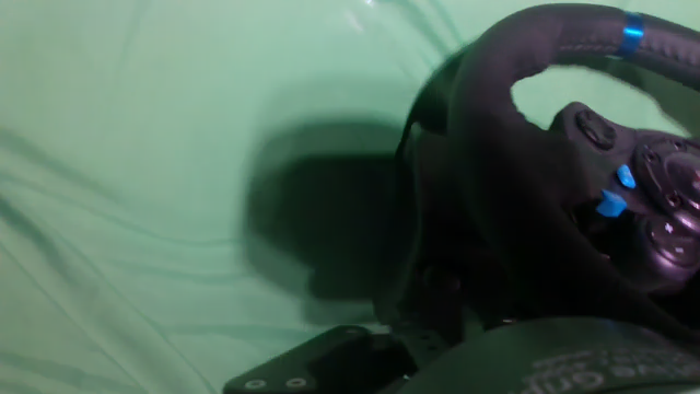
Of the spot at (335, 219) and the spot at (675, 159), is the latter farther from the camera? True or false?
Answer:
false
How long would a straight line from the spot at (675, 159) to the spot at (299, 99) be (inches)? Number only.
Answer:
10.2
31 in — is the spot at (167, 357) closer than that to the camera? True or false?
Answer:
true
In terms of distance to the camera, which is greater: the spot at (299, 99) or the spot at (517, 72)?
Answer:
spot at (299, 99)
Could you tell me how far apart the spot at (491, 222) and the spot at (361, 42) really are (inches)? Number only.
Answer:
8.9
